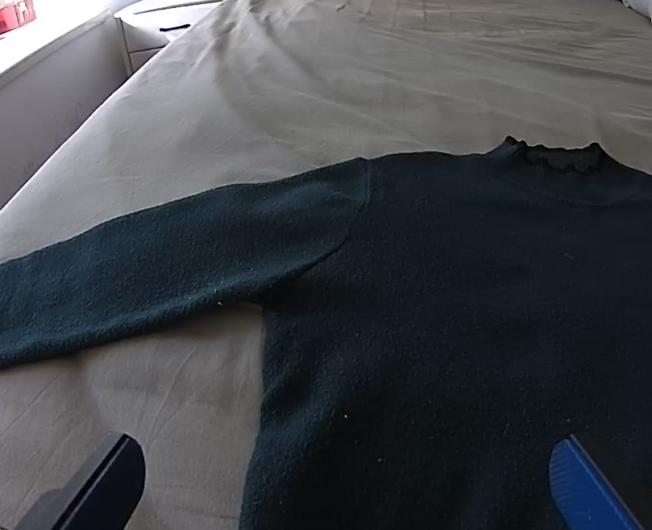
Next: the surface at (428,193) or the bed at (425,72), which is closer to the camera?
surface at (428,193)
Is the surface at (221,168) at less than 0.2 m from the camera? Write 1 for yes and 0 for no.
0
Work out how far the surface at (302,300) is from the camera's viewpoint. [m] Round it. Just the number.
0.31
